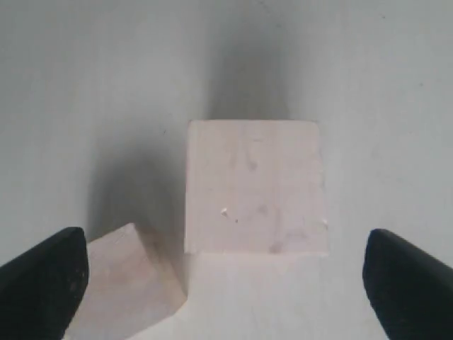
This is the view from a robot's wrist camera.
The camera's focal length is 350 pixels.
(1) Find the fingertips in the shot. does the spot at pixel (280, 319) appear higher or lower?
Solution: Lower.
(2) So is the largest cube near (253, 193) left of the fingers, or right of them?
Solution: Right.
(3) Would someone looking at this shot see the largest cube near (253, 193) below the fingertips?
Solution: No.
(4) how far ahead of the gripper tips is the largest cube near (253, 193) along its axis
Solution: 2.9 in.
